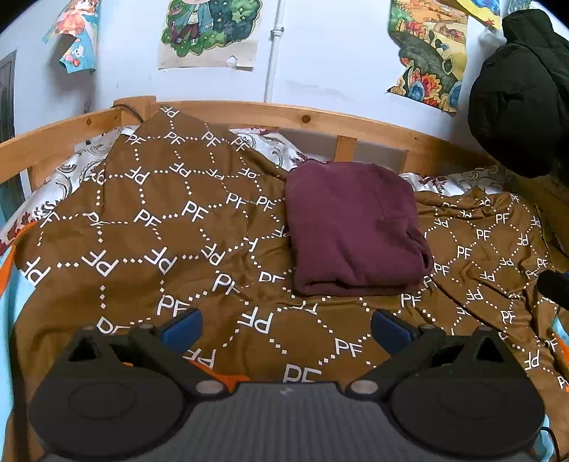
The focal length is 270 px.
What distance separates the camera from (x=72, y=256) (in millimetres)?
188

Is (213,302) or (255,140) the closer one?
(213,302)

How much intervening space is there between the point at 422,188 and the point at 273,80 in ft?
1.503

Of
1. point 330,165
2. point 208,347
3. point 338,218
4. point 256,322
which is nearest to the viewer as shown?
point 208,347

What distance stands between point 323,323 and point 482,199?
1.471 ft

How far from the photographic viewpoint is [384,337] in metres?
0.120

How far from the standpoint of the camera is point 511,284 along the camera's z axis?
334 mm

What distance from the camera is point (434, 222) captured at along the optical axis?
449mm

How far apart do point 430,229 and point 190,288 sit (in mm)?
415

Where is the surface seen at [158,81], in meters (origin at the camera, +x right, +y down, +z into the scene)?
(-0.345, -0.440, 0.540)

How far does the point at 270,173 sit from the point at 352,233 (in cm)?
23.4

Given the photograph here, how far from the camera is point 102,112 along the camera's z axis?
41.5 centimetres

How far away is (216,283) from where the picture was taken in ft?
0.938

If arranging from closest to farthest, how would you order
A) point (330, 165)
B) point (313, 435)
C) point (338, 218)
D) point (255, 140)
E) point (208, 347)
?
point (313, 435) → point (208, 347) → point (338, 218) → point (330, 165) → point (255, 140)

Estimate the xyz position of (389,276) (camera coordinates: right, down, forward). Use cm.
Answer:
(12.4, 3.7, 30.4)

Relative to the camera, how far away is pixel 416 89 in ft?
1.865

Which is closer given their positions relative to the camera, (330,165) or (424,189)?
(330,165)

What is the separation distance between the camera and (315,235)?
331mm

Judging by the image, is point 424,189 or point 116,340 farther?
point 424,189

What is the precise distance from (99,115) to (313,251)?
0.531 metres

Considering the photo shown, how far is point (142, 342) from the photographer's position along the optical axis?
0.077m

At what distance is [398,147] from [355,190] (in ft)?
0.977

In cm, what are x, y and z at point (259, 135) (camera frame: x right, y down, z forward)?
(-6.4, -24.8, 55.5)
